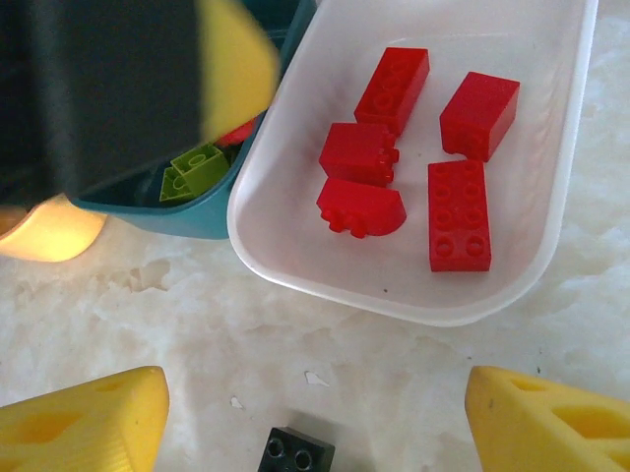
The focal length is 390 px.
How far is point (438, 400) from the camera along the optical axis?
201 millimetres

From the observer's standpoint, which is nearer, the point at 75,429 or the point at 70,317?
the point at 75,429

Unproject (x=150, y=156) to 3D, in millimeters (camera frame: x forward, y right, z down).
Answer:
(87, -37, -19)

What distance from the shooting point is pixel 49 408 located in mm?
70

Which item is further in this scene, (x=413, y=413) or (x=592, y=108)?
(x=592, y=108)

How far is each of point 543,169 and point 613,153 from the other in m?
0.055

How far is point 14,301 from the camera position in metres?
0.349

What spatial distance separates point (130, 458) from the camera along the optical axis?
0.076 meters

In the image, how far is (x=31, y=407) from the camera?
0.229 ft

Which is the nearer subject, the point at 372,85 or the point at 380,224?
the point at 380,224

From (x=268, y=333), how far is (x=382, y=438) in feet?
0.302

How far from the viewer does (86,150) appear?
0.079m

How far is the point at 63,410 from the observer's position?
70mm

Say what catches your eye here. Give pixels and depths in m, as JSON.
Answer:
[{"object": "marbled tabletop", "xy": [394, 364], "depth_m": 0.216}, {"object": "small black studded brick", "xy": [299, 455], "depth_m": 0.193}]

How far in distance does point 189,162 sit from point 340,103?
12.1 centimetres

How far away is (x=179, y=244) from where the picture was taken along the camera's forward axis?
0.309 metres

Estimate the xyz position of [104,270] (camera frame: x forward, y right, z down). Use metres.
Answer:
(0.325, -0.178, 0.026)

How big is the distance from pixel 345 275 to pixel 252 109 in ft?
0.511
